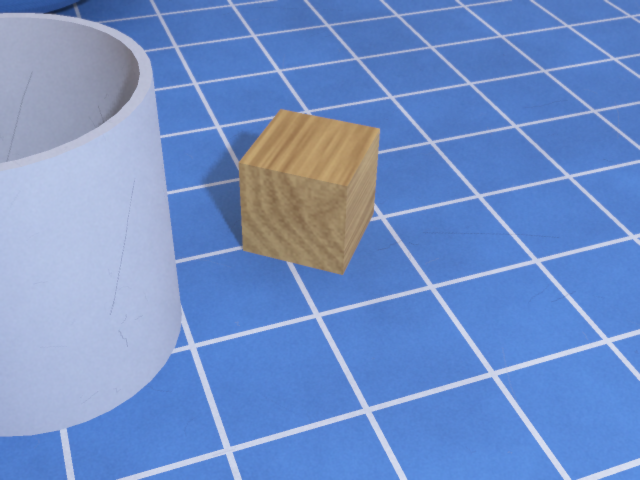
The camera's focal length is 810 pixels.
In this image, is the block near (308, 190) over 20 cm away from the camera? Answer yes or no.
Yes.
Find the distance between the block near (308, 190) and point (159, 199). Report lengths in centimetres. Roughly is fine. Number only.
5
Point (235, 130) is how far from the camera? Report lengths in centimetres. Roughly is fine. Number only.
33
Okay, how far behind point (113, 152) does point (9, 65) sit? Report lengths in centimetres. Roughly is fine. Number only.
5
is point (540, 203) nearer to camera compared to point (415, 366)
Answer yes or no.
No.
need distance point (415, 366) to point (235, 130)
Report lengths in centimetres. Roughly is fine. Number only.
14
